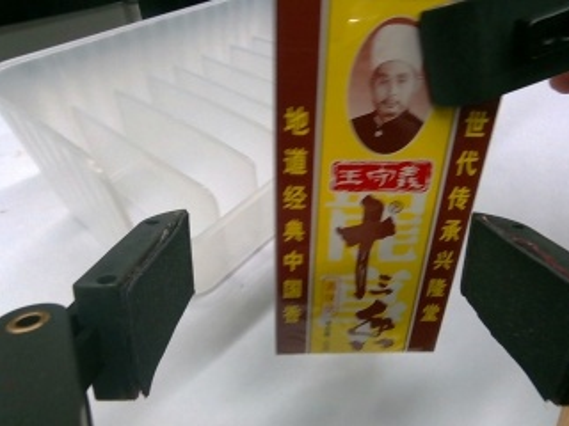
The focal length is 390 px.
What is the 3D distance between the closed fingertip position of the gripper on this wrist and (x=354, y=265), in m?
0.016

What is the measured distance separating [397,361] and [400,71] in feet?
0.456

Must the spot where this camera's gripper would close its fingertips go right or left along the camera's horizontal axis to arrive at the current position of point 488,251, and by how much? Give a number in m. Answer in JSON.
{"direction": "right", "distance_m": 0.036}

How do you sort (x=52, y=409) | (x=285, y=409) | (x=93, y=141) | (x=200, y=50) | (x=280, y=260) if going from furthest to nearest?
(x=200, y=50) → (x=93, y=141) → (x=285, y=409) → (x=280, y=260) → (x=52, y=409)

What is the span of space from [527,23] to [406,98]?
1.15 inches

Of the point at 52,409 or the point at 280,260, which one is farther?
the point at 280,260

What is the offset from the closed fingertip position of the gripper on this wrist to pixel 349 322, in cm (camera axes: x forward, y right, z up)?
(1.9, 1.1, -3.0)

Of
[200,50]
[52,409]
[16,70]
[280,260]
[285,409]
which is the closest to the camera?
[52,409]

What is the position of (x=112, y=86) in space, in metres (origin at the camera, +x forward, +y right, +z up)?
(0.246, -0.109, 0.081)

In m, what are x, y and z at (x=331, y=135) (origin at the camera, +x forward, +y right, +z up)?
(0.103, 0.013, 0.021)

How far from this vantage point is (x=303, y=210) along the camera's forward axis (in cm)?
11.3

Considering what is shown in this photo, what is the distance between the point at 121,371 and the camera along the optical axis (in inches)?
2.69

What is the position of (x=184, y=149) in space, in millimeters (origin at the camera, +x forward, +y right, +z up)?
(229, -59, 37)

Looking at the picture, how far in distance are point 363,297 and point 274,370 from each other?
0.075 meters

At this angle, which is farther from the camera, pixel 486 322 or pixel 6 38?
pixel 6 38

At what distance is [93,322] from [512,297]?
0.082m

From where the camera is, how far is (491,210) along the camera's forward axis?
25.6 centimetres

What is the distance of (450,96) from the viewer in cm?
9.3

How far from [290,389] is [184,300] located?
0.103 m

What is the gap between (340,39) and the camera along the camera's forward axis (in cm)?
9.3

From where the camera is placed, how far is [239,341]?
18.9 cm

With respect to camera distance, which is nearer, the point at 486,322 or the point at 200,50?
the point at 486,322

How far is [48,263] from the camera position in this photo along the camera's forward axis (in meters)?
0.226

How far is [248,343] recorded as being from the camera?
188 mm

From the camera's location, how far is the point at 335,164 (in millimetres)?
107

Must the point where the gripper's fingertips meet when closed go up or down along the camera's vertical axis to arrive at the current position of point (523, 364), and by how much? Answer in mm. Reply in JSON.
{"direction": "down", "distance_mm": 24}
